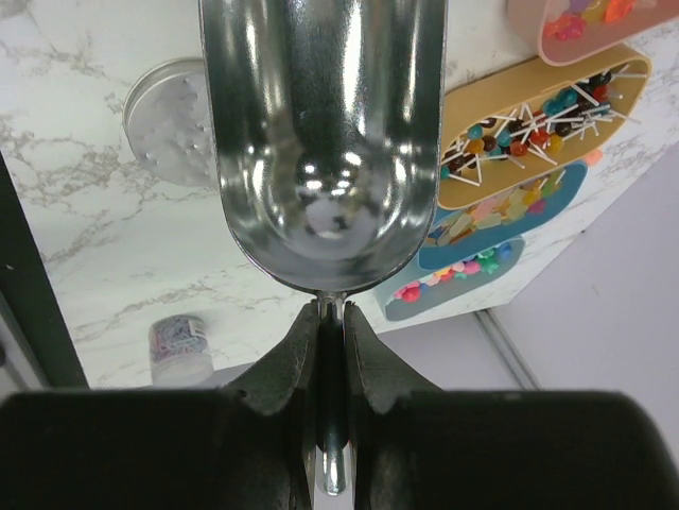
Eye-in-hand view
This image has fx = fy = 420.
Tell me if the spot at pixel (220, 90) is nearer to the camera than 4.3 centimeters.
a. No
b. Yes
a. No
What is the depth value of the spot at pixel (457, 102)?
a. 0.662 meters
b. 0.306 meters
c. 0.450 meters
b. 0.306 meters
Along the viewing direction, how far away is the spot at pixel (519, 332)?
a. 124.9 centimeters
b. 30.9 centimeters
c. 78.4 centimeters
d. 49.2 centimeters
c. 78.4 centimeters
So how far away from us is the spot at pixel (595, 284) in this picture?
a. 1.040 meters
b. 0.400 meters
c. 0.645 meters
c. 0.645 meters
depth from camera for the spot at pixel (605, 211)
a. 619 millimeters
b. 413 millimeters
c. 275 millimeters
a. 619 millimeters
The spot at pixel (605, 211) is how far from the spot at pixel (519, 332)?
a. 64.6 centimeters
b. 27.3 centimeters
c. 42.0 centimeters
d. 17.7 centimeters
b. 27.3 centimeters
